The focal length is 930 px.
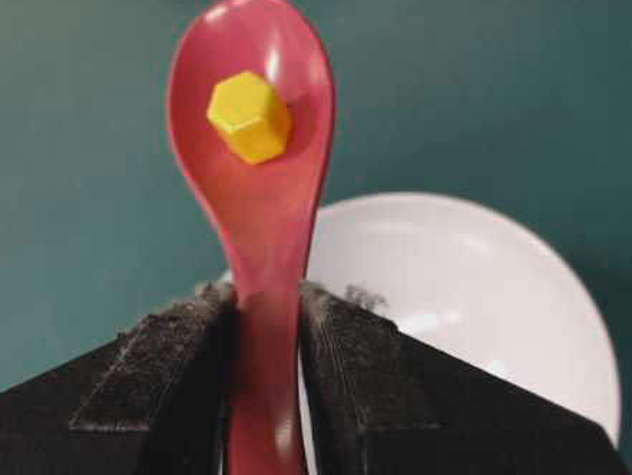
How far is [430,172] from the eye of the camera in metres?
0.418

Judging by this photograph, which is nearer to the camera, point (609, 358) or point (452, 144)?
point (609, 358)

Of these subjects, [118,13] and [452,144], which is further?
[118,13]

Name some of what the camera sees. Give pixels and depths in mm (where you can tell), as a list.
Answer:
- pink-red spoon (258, 226)
- yellow hexagonal prism block (250, 116)
- white bowl (473, 310): 346 mm

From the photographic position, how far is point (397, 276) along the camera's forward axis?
35.6 centimetres

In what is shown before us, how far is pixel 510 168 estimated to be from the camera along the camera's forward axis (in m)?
0.406

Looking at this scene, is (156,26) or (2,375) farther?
(156,26)

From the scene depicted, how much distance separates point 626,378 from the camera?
34.4 cm

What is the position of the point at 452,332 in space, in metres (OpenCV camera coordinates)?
(0.051, 0.036, 0.351)

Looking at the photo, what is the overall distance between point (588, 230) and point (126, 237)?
0.715 feet

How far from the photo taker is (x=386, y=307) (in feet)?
1.178

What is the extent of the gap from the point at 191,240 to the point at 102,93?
0.126 m

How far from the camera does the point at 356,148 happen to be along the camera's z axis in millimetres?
440

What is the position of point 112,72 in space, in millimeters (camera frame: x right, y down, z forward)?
(-115, -93, 526)

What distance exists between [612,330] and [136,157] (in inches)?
10.05

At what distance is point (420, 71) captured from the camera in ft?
1.481

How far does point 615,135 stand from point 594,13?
0.069 m

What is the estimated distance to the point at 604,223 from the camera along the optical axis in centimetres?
37.9
